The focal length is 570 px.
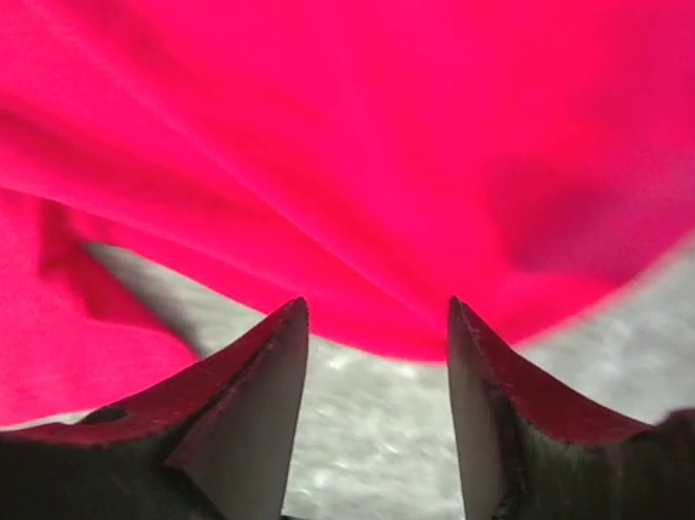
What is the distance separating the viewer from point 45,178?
0.728ft

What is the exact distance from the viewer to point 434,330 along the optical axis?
0.231 m

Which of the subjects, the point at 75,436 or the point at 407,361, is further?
the point at 407,361

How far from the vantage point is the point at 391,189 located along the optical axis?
0.206m

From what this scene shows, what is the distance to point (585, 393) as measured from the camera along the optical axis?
9.44 inches

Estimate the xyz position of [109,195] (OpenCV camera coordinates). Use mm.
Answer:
(-90, -25, 222)

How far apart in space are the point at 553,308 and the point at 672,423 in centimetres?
18.7

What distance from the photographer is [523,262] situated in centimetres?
20.8

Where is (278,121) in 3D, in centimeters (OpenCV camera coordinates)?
(-2.4, -4.9, 20.0)

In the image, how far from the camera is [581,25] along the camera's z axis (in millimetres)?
167

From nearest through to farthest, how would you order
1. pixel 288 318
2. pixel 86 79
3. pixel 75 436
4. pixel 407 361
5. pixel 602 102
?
pixel 75 436 → pixel 288 318 → pixel 602 102 → pixel 86 79 → pixel 407 361

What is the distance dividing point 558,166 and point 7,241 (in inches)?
8.58

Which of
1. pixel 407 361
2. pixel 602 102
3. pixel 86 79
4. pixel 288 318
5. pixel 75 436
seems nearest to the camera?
pixel 75 436

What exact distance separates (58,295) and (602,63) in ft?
0.753

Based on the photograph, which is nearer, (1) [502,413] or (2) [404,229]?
(1) [502,413]

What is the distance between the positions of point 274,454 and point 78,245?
164 millimetres

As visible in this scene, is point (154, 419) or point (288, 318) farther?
point (288, 318)

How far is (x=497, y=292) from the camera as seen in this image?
217 millimetres

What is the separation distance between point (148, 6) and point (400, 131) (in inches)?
3.61

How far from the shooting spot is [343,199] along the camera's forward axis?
21.1 centimetres

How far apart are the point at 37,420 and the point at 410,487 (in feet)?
0.614

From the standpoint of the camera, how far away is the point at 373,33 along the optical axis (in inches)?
7.12

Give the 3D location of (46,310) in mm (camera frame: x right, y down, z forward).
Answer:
(-129, 21, 253)
